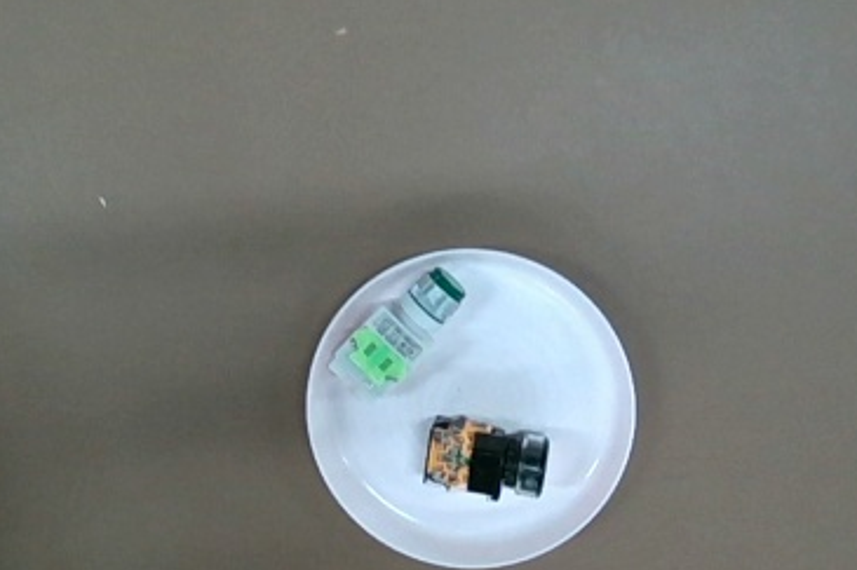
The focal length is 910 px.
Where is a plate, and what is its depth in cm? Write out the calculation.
Location: (529, 357)
Edge pixels: (356, 294), (585, 523)
Span in pixels = √((585 - 356)² + (523 - 294)²) = 324 px
Actual span ≈ 18.4 cm
Distance from the camera = focal length · actual span / span in pixels = 910 · 18.4 / 324 = 51.7 cm
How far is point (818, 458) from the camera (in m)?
0.522
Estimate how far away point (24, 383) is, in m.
0.534
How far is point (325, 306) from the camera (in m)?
0.521
